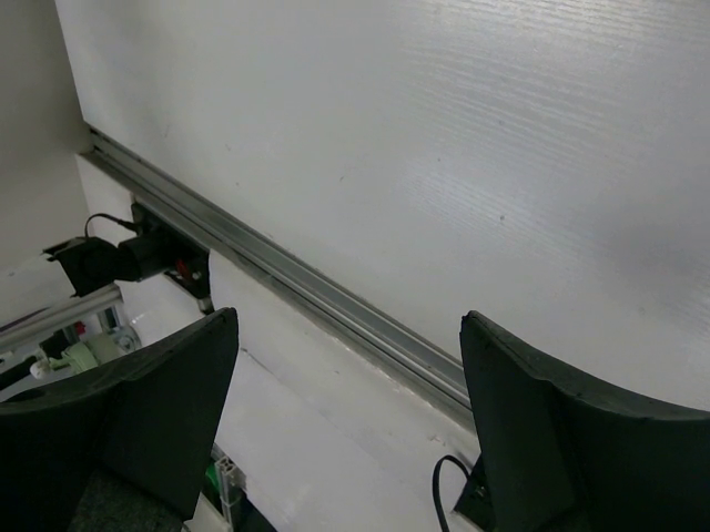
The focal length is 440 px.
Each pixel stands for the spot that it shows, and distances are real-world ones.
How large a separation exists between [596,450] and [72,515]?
0.269ft

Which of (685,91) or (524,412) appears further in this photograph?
(685,91)

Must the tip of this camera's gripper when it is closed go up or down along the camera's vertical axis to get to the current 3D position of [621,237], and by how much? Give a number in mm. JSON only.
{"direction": "up", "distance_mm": 34}

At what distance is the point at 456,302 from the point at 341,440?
0.977 feet

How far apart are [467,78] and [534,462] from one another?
9.72 inches

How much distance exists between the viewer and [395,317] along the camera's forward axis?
0.402 meters

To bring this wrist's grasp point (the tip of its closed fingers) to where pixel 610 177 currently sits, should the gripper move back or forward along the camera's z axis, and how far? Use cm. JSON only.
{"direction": "forward", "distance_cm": 9.3}

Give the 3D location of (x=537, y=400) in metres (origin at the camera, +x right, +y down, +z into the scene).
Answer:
(0.033, 0.026, 0.082)

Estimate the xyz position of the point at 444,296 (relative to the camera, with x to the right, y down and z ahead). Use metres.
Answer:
(0.064, 0.027, 0.353)

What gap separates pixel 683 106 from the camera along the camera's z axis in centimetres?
21.0

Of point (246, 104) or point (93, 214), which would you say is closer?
point (246, 104)

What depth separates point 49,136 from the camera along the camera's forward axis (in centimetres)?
71.6

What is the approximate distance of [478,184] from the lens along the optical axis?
0.296 m

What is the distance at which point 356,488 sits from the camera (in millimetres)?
571

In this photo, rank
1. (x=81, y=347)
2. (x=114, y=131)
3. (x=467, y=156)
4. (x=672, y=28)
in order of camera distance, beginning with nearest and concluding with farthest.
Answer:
(x=672, y=28), (x=467, y=156), (x=114, y=131), (x=81, y=347)

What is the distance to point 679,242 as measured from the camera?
9.17 inches

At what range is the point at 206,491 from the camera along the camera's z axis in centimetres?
98.9

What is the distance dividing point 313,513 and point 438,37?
70.7cm

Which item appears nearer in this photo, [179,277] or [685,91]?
[685,91]

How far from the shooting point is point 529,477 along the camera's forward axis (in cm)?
8.6

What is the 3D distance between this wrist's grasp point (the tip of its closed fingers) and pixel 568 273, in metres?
0.189

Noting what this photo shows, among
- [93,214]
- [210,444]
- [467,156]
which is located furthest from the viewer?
[93,214]

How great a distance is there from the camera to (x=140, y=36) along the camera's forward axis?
1.628ft

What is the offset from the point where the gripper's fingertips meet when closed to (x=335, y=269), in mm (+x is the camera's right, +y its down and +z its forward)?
(-23, -12, 282)

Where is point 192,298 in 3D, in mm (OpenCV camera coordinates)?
(-269, 56, 678)

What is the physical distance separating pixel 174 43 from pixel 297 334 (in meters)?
0.344

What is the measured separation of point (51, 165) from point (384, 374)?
2.273ft
